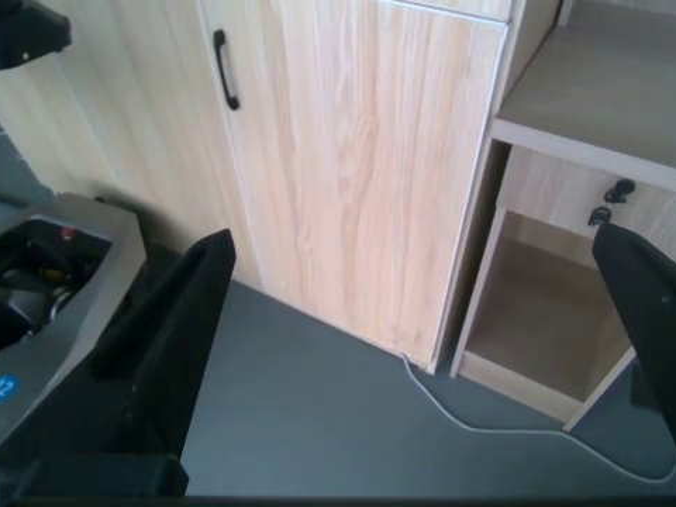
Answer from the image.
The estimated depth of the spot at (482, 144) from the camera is 60.1 cm.
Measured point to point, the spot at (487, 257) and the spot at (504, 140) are 24.2 cm apart.
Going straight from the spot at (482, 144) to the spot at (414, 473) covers 70.2 cm.
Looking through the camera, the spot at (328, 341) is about 115.7 cm away.
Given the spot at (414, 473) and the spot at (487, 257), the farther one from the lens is the spot at (414, 473).
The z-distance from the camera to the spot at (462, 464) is 96.2 cm.
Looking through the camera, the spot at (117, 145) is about 106.0 cm away.
